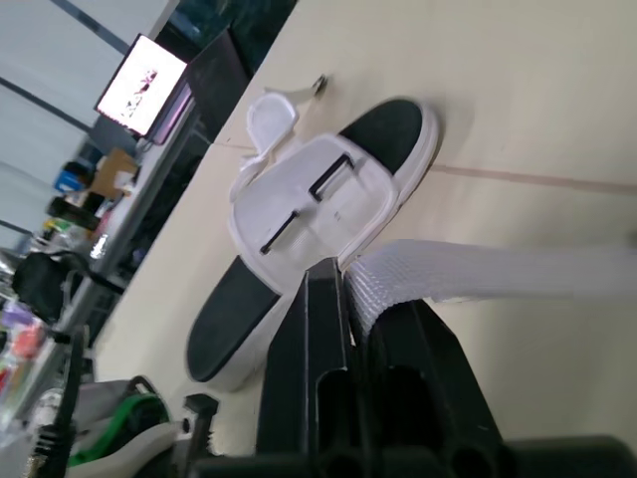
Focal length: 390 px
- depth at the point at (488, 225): 8 inches.
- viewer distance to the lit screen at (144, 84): 50 inches.
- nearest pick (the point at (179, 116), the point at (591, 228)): The point at (591, 228).
